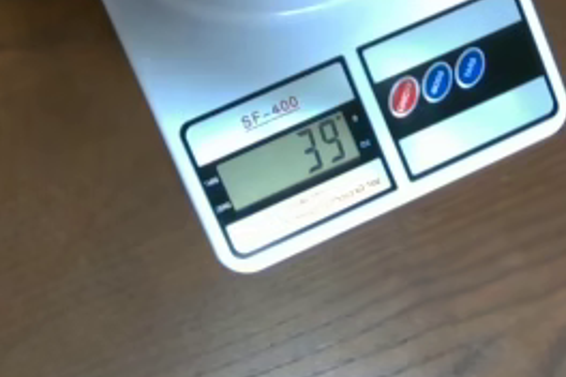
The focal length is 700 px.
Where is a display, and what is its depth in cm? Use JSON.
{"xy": [316, 148], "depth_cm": 26.3}
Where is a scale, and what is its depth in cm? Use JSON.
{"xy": [344, 65], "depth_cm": 26.3}
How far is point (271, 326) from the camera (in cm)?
27.5
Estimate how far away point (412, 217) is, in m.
0.283
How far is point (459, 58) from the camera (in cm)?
26.9
